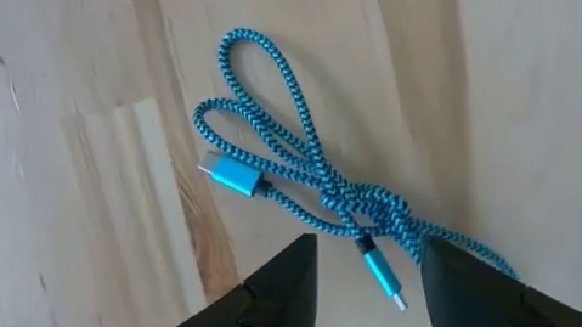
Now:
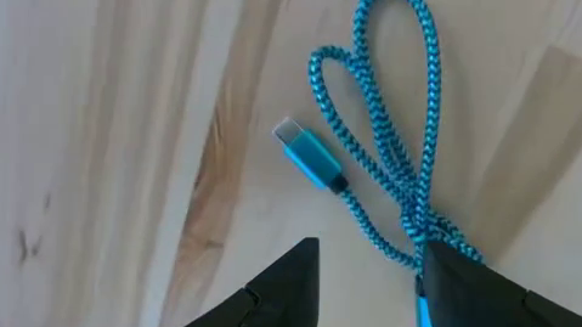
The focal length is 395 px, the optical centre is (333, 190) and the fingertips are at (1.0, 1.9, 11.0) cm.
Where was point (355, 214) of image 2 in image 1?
[286, 206]
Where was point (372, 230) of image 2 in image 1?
[307, 215]
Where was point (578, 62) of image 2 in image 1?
out of view
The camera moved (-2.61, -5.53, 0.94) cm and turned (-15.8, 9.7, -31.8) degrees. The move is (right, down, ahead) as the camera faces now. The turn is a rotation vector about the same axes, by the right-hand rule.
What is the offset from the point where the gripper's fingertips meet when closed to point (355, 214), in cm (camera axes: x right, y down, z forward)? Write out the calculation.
In image 1: (286, 206)
Lens distortion: small
Corrected for the turn = (286, 206) rotated by (15.8, -9.7, 31.8) degrees = (246, 51)
Disparity in y = 51 - 214 = -163 px
Pixels from centre = 51 - 190 = -139 px
Depth = (focal length × move down - pixels from centre × move ahead) / disparity = (395 × (-5.53) - (-139) × 0.94) / (-163) = (-2184.35 - (-130.66)) / (-163) = -2053.69 / (-163) = 12.6 cm
Right of the camera = (x - centre x) × depth / focal length = (355 - 333) × 12.6 / 395 = 0.7 cm
Down from the camera = (y - centre y) × depth / focal length = (214 - 190) × 12.6 / 395 = 0.8 cm
Offset = (right, down, depth) - fingertips = (0.7, 0.8, 12.6) - (1.0, 1.9, 11.0) = (-0.3, -1.1, 1.6) cm
Would closing now pinch that exact spot? no
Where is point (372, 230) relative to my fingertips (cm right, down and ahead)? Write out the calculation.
In image 1: (307, 215)
Lens distortion: small
Corrected for the turn = (307, 215) rotated by (15.8, -9.7, 31.8) degrees = (261, 72)
Disparity in y = 72 - 230 = -158 px
Pixels from centre = 72 - 190 = -118 px
Depth = (focal length × move down - pixels from centre × move ahead) / disparity = (395 × (-5.53) - (-118) × 0.94) / (-158) = (-2184.35 - (-110.92)) / (-158) = -2073.43 / (-158) = 13.1 cm
Right of the camera = (x - centre x) × depth / focal length = (372 - 333) × 13.1 / 395 = 1.3 cm
Down from the camera = (y - centre y) × depth / focal length = (230 - 190) × 13.1 / 395 = 1.3 cm
Offset = (right, down, depth) - fingertips = (1.3, 1.3, 13.1) - (1.0, 1.9, 11.0) = (0.3, -0.6, 2.1) cm
Would closing now pinch that exact spot? no
